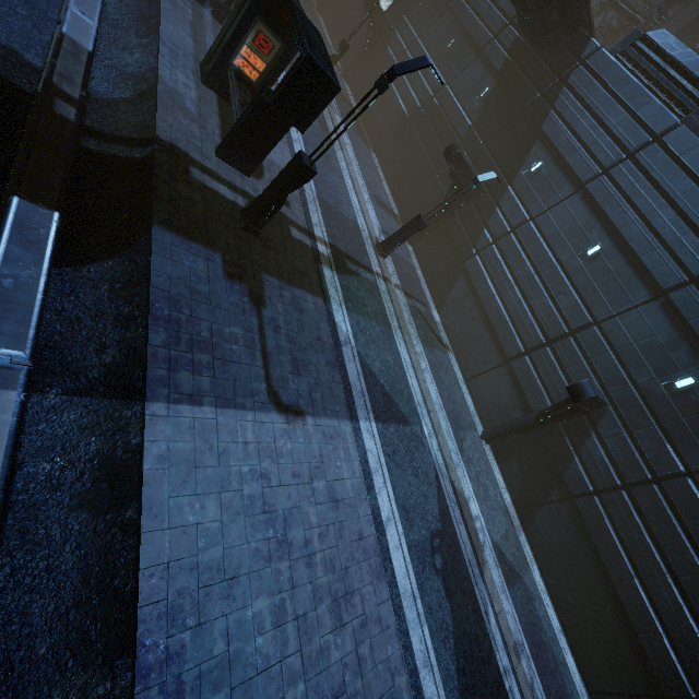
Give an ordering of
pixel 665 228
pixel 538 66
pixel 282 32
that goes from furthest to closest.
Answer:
pixel 538 66 → pixel 665 228 → pixel 282 32

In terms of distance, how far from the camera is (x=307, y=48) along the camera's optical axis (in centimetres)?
778

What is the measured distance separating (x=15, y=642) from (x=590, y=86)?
81.9 feet

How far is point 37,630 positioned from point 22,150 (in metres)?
8.11

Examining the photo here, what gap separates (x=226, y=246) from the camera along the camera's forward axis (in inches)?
339

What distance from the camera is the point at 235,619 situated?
16.7 feet

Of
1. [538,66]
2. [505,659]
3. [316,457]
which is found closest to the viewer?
[316,457]

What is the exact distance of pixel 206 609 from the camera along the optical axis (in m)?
4.87

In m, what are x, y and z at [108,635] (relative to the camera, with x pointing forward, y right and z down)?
(4.30, -2.96, 3.51)

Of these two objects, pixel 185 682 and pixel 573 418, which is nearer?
pixel 185 682

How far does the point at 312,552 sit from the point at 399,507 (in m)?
3.22

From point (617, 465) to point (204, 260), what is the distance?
15.4m

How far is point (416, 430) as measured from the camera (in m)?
11.6

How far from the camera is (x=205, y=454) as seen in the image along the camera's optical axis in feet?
19.2

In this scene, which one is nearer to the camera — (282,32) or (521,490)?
(282,32)

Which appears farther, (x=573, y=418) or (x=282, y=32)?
(x=573, y=418)

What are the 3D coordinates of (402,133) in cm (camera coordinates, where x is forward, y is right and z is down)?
(2375, 360, -1466)

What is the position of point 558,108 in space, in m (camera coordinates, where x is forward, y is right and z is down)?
(17.05, 10.20, -11.75)

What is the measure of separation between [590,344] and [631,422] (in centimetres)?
323

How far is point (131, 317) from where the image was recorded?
6.32 meters

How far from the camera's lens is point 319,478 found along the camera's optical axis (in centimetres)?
748

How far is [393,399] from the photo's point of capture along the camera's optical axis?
448 inches

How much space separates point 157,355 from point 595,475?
1528cm
